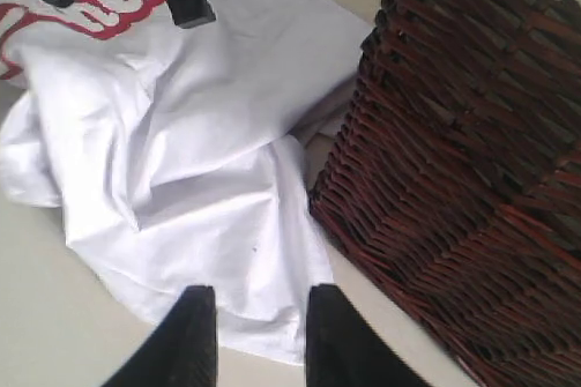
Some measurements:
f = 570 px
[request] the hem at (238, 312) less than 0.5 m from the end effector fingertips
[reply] yep
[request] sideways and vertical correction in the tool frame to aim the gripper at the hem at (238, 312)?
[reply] left: 0.013 m, down: 0.189 m
